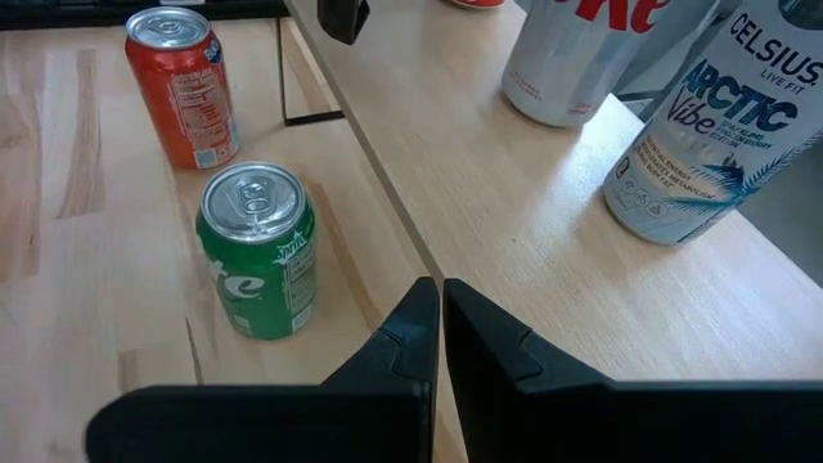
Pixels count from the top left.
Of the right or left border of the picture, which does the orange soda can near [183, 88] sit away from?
right
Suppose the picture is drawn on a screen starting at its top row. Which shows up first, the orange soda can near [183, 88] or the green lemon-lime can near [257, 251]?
the orange soda can
